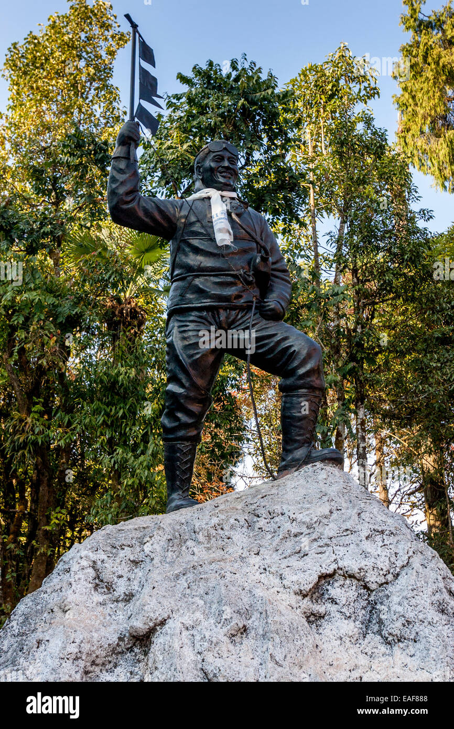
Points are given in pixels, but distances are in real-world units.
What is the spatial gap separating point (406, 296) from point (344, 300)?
1738 millimetres

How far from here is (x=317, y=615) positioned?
263 cm

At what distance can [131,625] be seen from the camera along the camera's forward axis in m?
2.58

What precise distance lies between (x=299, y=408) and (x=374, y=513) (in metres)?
0.84

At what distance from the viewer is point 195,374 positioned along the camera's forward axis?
3814 mm

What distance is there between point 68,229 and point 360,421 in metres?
5.29

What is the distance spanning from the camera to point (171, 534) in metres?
3.12

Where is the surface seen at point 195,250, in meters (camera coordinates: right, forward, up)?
(-0.18, 4.04, 0.65)

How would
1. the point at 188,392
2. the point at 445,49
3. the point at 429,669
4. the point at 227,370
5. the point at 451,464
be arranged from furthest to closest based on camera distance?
the point at 445,49 > the point at 451,464 > the point at 227,370 > the point at 188,392 > the point at 429,669

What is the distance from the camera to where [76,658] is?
8.21 ft

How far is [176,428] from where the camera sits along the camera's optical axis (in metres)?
3.80

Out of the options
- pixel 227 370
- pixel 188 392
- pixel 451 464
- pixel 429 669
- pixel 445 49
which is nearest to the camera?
pixel 429 669

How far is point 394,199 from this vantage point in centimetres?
1177

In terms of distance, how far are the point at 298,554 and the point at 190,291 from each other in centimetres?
170

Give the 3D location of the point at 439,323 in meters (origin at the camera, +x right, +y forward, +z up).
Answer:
(3.44, 11.34, 0.67)

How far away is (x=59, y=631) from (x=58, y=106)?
13.0 m

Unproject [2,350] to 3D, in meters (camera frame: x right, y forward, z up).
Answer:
(-3.49, 10.88, 0.22)

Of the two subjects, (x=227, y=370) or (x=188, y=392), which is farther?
(x=227, y=370)

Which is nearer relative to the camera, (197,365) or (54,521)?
(197,365)

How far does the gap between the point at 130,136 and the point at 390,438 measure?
381 inches

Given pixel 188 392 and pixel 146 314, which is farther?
pixel 146 314

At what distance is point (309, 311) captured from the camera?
9.42 meters

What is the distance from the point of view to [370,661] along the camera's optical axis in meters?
2.46
